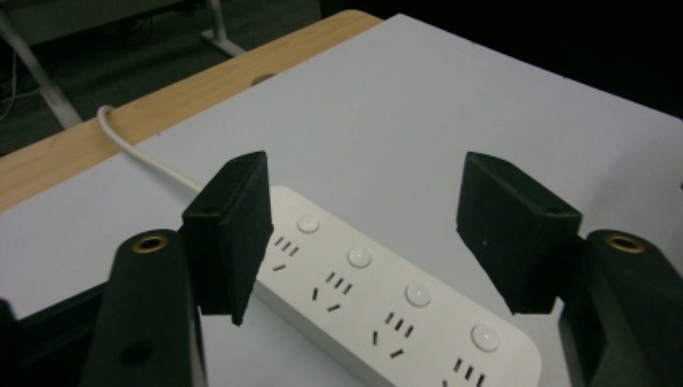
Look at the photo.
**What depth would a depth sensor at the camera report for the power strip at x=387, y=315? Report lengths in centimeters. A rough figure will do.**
20 centimetres

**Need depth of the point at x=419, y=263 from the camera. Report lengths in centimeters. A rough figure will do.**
26 centimetres

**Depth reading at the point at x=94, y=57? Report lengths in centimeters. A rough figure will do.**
167 centimetres

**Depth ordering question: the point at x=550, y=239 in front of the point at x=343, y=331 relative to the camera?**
yep

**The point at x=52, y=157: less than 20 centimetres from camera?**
nope

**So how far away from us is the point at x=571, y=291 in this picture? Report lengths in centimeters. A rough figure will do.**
8 centimetres

